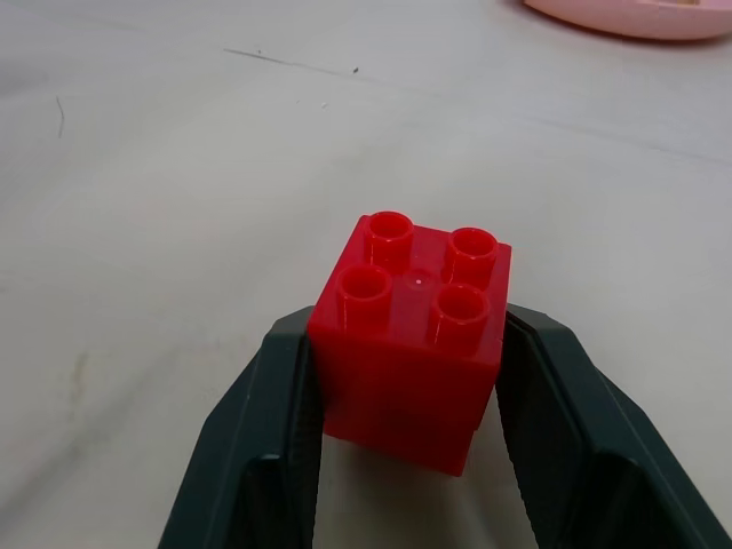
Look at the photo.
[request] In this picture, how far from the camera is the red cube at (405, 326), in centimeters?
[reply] 7.4 centimeters.
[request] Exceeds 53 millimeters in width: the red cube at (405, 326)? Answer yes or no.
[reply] No.
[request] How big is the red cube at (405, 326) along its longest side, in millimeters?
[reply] 46 millimeters.
